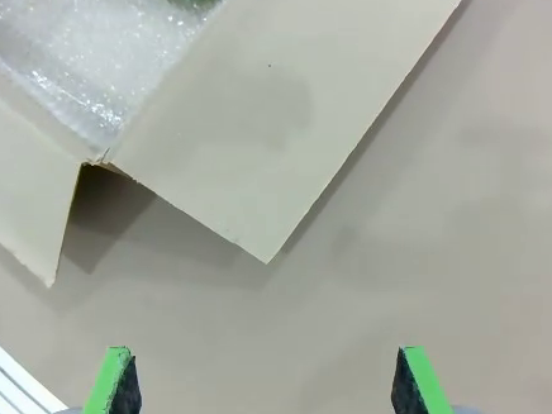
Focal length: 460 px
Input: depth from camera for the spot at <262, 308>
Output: approximately 342 mm
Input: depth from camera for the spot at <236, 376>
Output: approximately 340 mm
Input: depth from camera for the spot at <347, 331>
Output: approximately 340 mm
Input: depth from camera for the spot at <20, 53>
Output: approximately 341 mm
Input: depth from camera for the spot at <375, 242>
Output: approximately 343 mm
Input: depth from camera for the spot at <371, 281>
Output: approximately 342 mm
